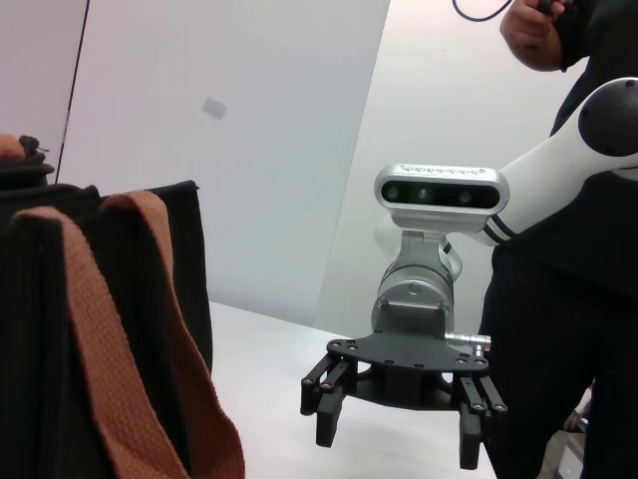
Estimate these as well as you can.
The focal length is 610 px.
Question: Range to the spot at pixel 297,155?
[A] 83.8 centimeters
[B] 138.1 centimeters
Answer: [A]

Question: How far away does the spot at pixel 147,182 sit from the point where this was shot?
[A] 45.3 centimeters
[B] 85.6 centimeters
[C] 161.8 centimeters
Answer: [B]

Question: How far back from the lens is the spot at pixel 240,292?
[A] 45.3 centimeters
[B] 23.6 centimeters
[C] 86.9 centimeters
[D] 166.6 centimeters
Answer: [C]

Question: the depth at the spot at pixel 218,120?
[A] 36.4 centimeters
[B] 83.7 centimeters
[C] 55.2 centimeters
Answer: [B]

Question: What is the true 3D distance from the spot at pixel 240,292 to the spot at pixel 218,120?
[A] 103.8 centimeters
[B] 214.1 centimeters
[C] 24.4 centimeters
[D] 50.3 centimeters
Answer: [C]

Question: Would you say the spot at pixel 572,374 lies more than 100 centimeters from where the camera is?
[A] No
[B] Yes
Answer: [A]

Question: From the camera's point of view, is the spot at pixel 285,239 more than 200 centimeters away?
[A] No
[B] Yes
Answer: [A]

